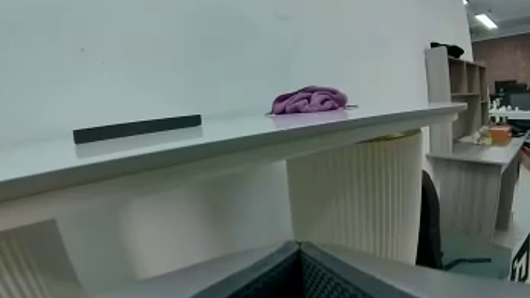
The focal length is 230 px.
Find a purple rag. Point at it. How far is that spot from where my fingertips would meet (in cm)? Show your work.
Where the fingertips would meet: pixel (308, 239), depth ≈ 11.0 cm
Purple rag: pixel (310, 101), depth ≈ 43.8 cm
Ahead = object depth - fingertip depth = 43.8 - 11.0 = 32.8 cm
Right of the fingertips ≈ 2.7 cm
Down from the fingertips ≈ -11.4 cm
Distance = sqrt(ahead^2 + right^2 + down^2) = sqrt(32.8^2 + 2.7^2 + (-11.4)^2) = 34.8 cm
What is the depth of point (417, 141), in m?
0.382
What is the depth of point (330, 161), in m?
0.359
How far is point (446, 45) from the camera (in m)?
1.093
